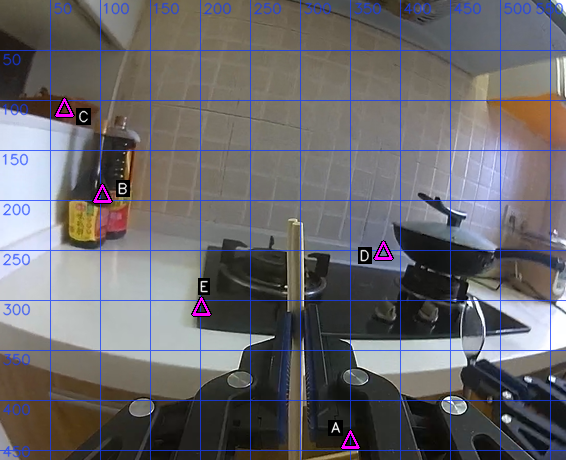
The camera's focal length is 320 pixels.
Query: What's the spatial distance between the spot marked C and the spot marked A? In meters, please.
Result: 0.783
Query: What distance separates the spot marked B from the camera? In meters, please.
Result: 0.581
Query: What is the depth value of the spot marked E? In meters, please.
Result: 0.445
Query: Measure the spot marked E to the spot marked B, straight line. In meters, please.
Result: 0.349
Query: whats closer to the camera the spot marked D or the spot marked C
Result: spot marked C
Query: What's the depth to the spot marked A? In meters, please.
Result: 0.063
